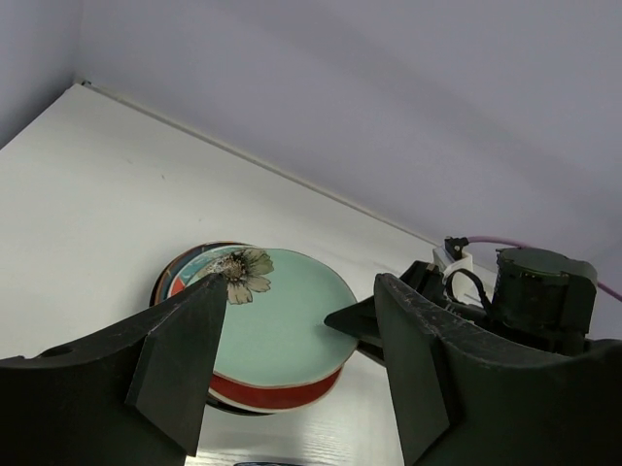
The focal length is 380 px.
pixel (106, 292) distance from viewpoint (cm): 41
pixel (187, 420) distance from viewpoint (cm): 11
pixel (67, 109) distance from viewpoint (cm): 57
